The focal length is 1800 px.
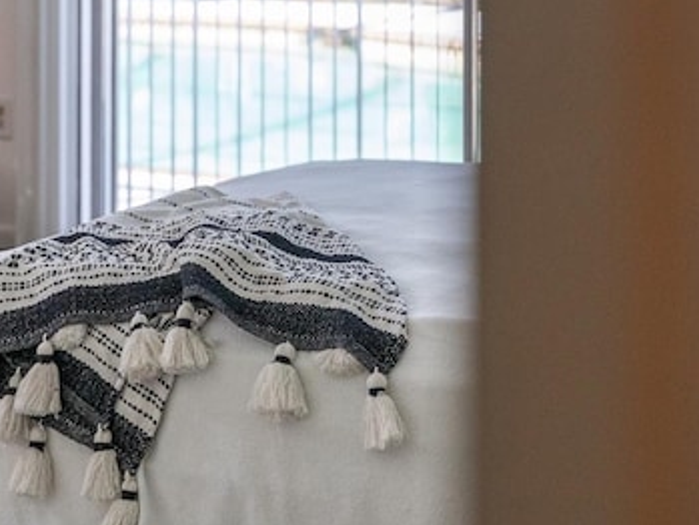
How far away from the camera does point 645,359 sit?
37cm

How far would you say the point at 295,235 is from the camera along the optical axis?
8.47 feet

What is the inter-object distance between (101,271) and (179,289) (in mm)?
126

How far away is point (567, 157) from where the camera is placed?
36 centimetres

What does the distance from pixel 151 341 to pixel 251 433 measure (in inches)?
6.7

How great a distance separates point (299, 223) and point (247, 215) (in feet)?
0.26

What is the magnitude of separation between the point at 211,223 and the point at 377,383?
52 centimetres

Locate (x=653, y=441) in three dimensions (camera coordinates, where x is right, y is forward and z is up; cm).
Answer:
(6, 37, -4)

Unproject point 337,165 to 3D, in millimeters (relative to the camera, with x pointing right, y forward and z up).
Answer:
(-24, 3639, 196)

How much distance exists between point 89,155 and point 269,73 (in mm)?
659

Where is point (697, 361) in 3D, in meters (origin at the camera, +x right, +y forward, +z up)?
(0.07, 0.37, -0.02)

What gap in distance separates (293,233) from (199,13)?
9.78 ft

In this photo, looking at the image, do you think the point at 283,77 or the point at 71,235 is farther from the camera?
the point at 283,77

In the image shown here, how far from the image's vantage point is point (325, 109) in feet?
17.6

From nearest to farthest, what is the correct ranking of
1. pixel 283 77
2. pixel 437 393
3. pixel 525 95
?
pixel 525 95
pixel 437 393
pixel 283 77

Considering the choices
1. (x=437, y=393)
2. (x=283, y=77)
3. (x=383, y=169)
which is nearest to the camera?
(x=437, y=393)

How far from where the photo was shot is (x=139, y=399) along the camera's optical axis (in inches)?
89.5

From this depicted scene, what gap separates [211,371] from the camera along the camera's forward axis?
226cm

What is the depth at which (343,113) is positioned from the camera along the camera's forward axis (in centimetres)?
535

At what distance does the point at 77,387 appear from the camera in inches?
91.7

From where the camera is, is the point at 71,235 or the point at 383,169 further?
the point at 383,169

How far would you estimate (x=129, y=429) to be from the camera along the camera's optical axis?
2279 millimetres
